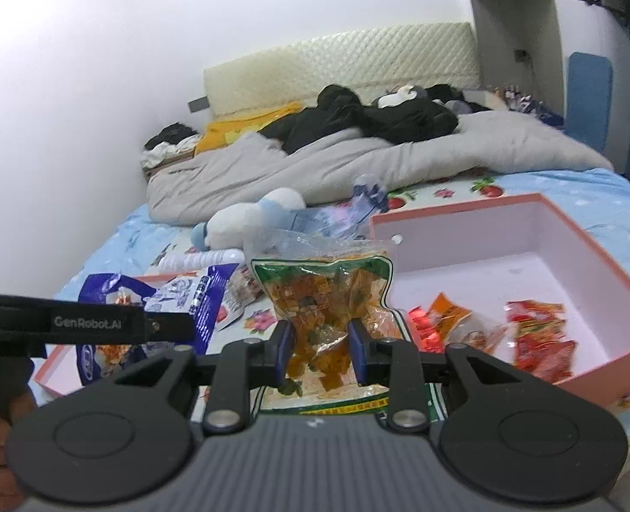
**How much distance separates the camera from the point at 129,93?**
169.6cm.

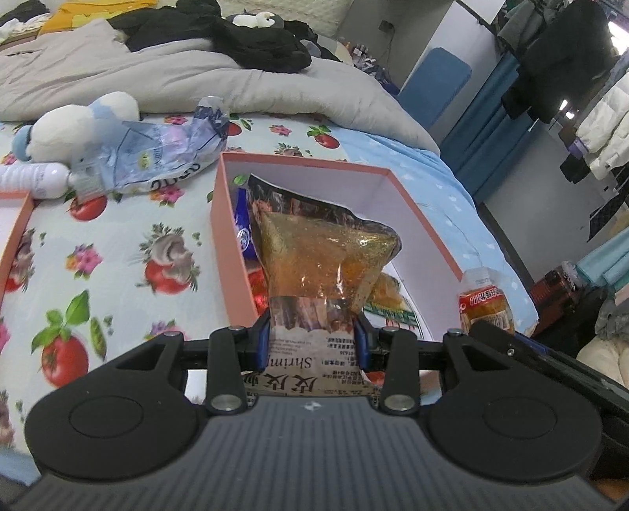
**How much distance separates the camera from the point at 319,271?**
13.9cm.

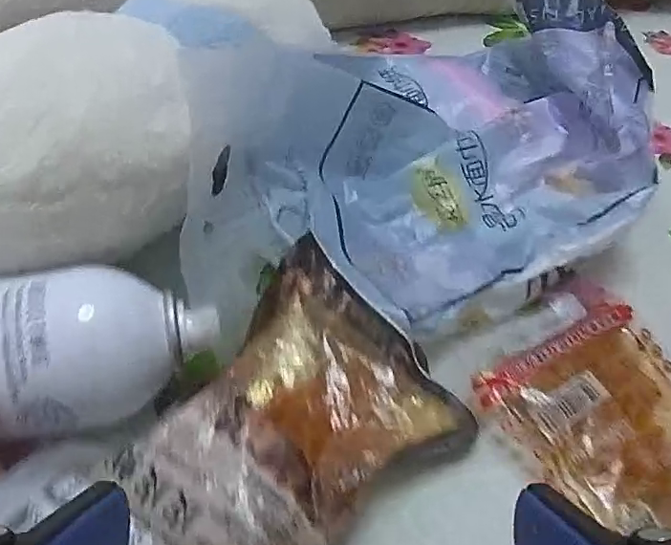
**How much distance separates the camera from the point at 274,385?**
23.2cm.

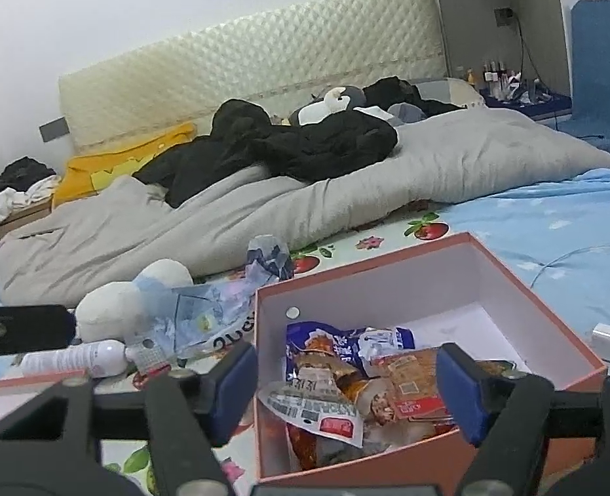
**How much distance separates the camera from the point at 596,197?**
85.7cm.

